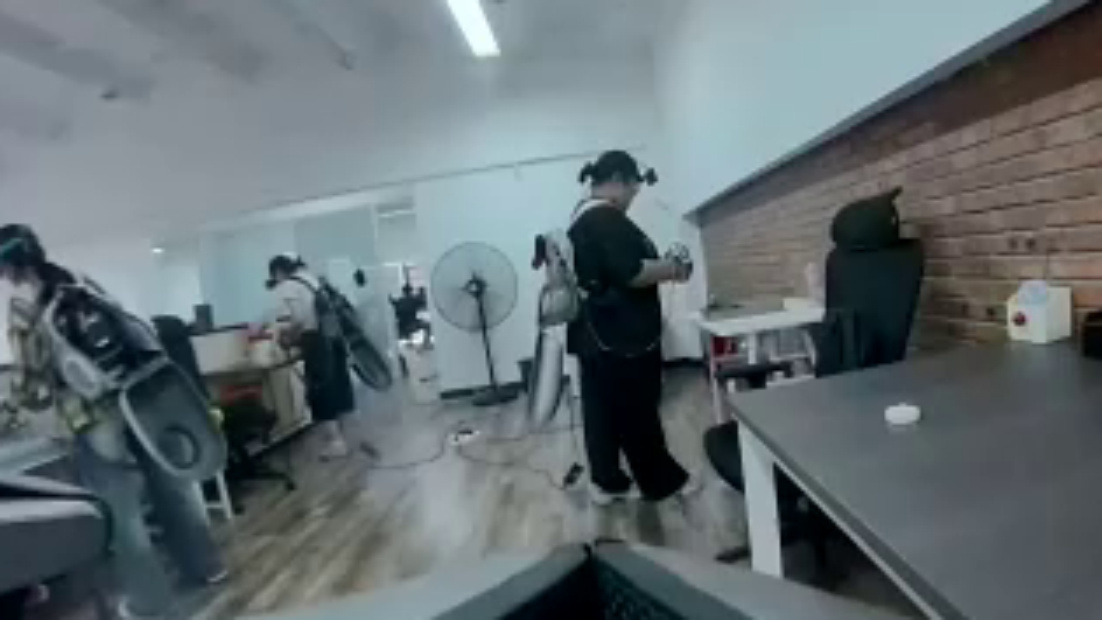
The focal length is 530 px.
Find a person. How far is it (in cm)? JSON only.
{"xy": [620, 317], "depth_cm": 210.2}
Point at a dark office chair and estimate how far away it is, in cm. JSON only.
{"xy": [876, 288], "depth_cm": 150.3}
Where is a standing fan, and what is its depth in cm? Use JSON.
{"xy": [474, 288], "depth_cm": 437.1}
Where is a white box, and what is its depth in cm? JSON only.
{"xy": [1037, 310], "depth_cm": 97.7}
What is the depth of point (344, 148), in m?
4.384
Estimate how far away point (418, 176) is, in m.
4.452
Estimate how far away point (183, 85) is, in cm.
414.8
